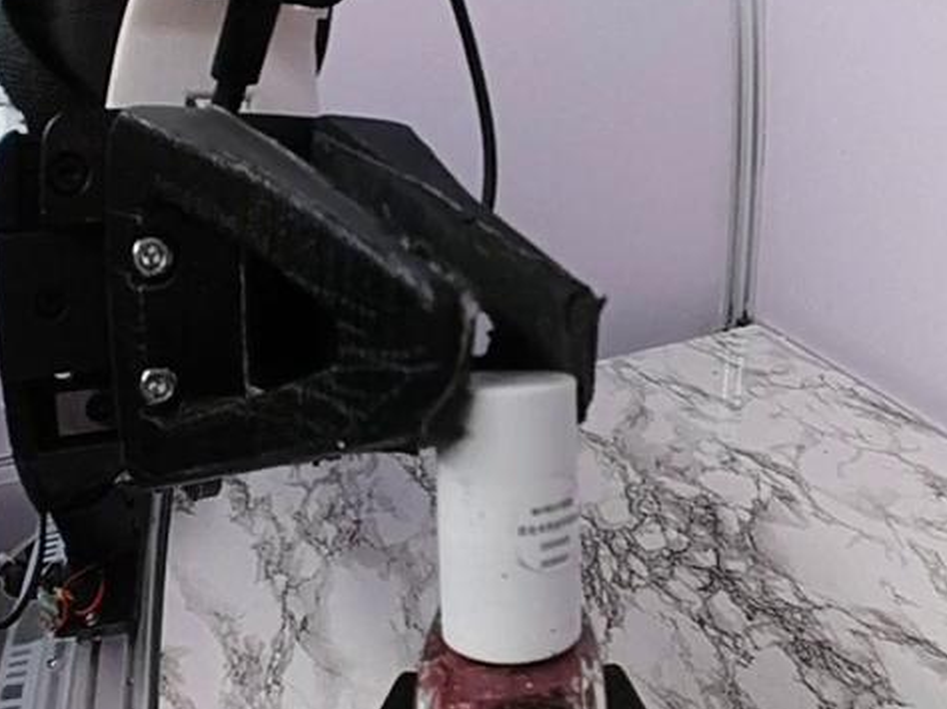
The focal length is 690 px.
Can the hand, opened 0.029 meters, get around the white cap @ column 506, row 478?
yep

